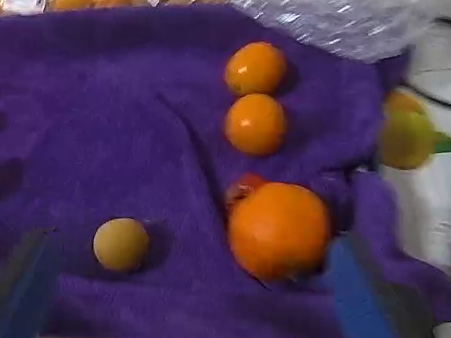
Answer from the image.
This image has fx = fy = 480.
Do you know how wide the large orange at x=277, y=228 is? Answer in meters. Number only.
0.042
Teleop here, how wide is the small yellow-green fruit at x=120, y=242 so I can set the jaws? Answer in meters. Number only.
0.025
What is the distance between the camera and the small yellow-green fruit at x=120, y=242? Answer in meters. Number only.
0.211
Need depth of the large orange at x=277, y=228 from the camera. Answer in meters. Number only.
0.185
